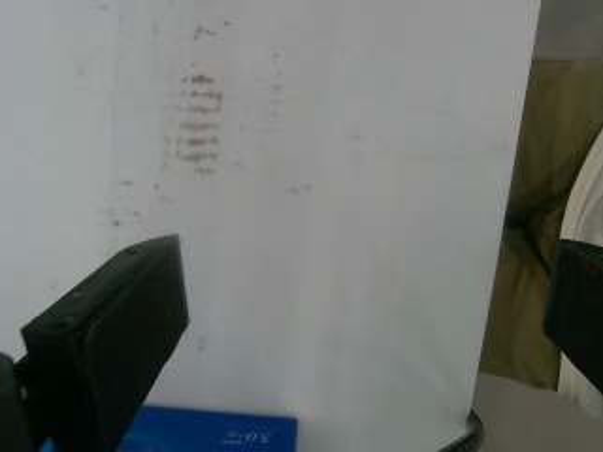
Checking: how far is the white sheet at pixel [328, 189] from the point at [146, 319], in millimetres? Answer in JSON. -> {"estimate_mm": 233}
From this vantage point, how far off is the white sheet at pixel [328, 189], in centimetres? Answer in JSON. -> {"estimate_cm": 30.3}
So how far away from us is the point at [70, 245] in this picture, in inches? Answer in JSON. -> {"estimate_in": 12.2}
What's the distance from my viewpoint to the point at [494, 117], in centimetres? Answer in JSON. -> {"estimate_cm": 29.5}
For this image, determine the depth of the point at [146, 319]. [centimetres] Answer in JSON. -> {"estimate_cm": 7.9}
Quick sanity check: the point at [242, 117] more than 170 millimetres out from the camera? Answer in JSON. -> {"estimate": true}
